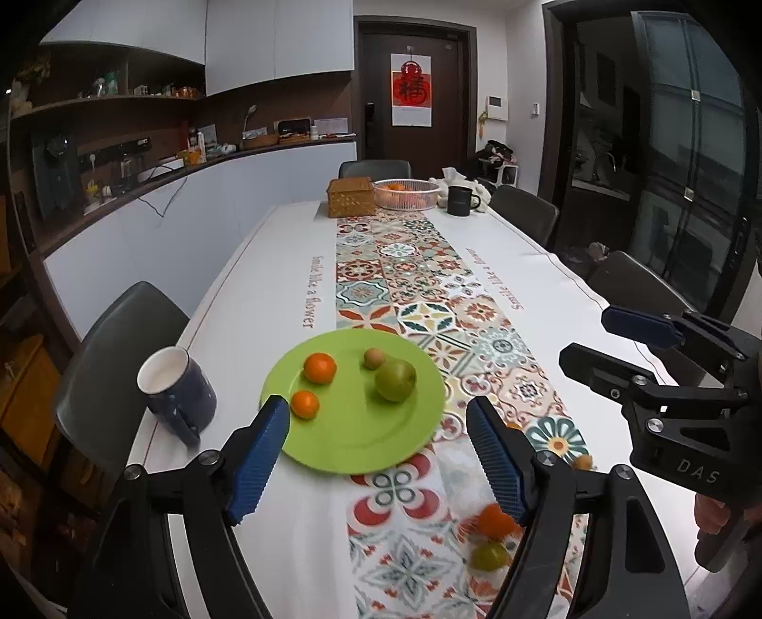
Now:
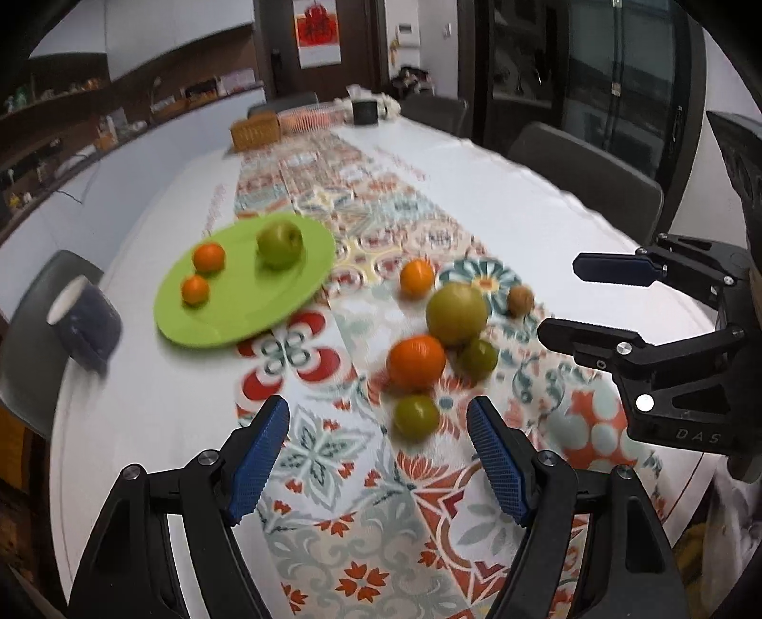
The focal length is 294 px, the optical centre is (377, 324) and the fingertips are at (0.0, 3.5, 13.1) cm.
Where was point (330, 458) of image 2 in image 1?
[422, 576]
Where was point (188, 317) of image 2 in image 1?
[299, 430]
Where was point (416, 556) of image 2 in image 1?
out of view
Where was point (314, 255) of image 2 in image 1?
[425, 400]
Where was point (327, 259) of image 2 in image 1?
[437, 407]
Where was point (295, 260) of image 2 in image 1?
[405, 399]
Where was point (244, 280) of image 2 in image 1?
[354, 403]
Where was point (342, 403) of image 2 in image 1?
[437, 538]
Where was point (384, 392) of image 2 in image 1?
[469, 534]
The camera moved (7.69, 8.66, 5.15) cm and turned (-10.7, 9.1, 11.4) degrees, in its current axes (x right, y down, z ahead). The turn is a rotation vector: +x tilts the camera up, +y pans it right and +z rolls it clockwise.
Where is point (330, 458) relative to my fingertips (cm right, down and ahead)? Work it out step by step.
In image 1: (422, 576)
Lens distortion: too large to triangulate
Depth by eye: about 17.6 cm
Right of the camera: about -3.1 cm
Down from the camera: about 8.8 cm
Offset = (right, down, depth) - fingertips = (-3.1, 8.8, 17.6) - (0.0, 3.5, 13.1) = (-3.1, 5.3, 4.5) cm
Would closing now pinch that exact spot? no
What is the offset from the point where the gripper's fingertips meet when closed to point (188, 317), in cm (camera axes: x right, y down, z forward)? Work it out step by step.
In image 1: (299, 430)
Lens distortion: too large to triangulate
Depth by eye: about 25.4 cm
Right of the camera: about -19.3 cm
Down from the camera: about -0.6 cm
Offset = (right, down, depth) - fingertips = (-19.3, -0.6, 25.4) - (0.0, 3.5, 13.1) = (-19.3, -4.1, 12.3) cm
Would closing now pinch that exact spot? no
